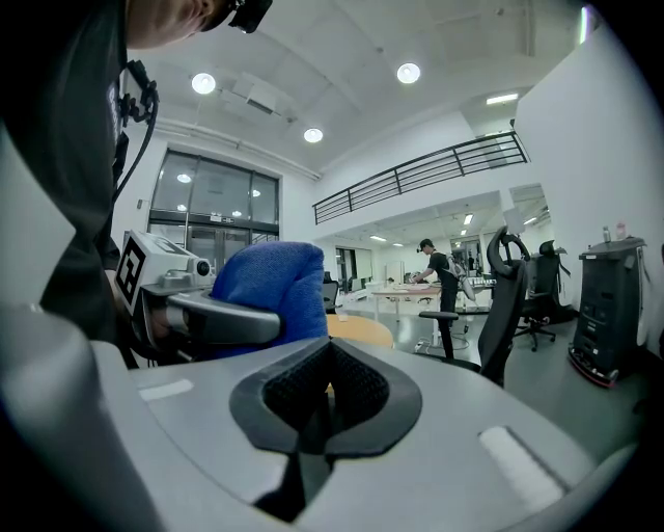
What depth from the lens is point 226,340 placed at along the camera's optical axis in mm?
107

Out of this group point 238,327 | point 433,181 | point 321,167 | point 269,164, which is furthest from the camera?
point 321,167

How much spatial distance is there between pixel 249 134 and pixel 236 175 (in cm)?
122.7

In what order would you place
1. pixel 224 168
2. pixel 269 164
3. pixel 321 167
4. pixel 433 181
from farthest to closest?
pixel 321 167 → pixel 269 164 → pixel 224 168 → pixel 433 181

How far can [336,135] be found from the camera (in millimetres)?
3923

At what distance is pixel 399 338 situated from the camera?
2.220m

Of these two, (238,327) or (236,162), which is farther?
(236,162)

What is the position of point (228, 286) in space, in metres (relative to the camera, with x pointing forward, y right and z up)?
(0.136, -0.100, -0.025)

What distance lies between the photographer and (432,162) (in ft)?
9.643

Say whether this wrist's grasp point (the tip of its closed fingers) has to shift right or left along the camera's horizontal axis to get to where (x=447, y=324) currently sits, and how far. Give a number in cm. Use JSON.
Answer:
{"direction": "right", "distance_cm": 70.2}

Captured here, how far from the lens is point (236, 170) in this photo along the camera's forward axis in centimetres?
377.7

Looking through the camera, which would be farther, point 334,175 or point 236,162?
point 334,175

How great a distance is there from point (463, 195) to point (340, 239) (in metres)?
4.446

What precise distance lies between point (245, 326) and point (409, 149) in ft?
15.674

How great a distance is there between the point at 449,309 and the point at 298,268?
2.611m

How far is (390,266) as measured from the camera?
674.1cm

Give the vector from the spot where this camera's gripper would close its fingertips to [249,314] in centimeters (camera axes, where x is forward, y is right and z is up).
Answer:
(0.7, -5.9, 1.0)

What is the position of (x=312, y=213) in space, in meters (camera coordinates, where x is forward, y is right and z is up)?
(5.454, -0.675, 1.679)

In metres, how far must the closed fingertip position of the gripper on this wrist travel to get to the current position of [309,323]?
0.023

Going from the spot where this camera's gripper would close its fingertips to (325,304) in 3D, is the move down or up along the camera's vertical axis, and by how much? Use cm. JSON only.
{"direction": "down", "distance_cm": 52.1}

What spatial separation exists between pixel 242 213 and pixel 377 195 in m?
3.691

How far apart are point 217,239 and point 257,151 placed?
2737 mm

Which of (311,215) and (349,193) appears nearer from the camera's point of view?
(349,193)

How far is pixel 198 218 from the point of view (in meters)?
3.006

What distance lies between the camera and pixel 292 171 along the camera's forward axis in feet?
16.096

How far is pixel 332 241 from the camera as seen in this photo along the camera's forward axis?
19.983 ft

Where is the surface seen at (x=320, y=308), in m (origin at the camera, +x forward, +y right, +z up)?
(0.137, -0.010, -0.043)
